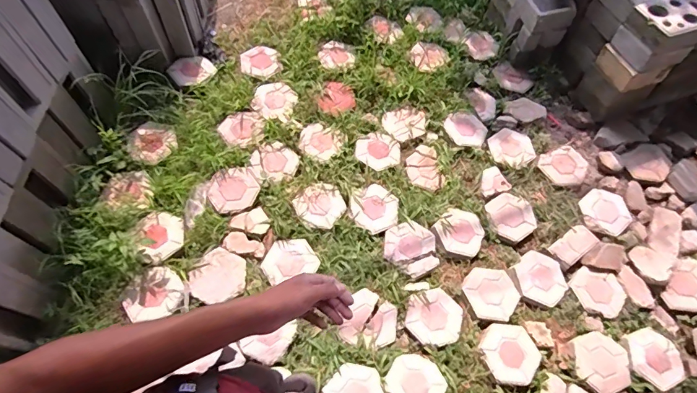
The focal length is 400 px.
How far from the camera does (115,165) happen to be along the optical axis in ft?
4.92

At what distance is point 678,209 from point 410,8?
1589mm

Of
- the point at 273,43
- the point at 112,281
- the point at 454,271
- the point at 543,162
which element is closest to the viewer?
the point at 112,281

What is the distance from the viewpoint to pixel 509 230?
65.70 inches

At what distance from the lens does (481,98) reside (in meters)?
1.98

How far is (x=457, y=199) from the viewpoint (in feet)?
5.69

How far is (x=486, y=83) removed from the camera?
2.03m

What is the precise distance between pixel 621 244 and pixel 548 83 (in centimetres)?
86.6

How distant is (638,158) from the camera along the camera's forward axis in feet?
5.99

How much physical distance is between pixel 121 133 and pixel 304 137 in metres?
0.72

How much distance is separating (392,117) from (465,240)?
663 millimetres

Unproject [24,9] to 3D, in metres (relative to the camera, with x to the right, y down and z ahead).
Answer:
(-0.950, -0.547, 1.185)

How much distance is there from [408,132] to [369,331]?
35.47 inches

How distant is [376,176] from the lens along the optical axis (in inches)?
67.63

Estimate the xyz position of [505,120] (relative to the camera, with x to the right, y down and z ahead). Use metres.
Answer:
(0.762, -0.368, 1.962)

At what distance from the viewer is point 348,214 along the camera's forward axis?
1.65 meters

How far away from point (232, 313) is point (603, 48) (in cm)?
200.1

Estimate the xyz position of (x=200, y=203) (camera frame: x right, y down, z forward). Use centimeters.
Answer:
(-58.4, 2.8, 159.8)

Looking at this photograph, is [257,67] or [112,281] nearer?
[112,281]

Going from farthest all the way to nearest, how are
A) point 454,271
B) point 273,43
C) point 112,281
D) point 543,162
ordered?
1. point 273,43
2. point 543,162
3. point 454,271
4. point 112,281

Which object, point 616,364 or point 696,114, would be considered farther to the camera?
point 696,114

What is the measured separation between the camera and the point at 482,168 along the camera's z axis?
181.6 centimetres

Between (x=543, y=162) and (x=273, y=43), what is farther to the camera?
(x=273, y=43)
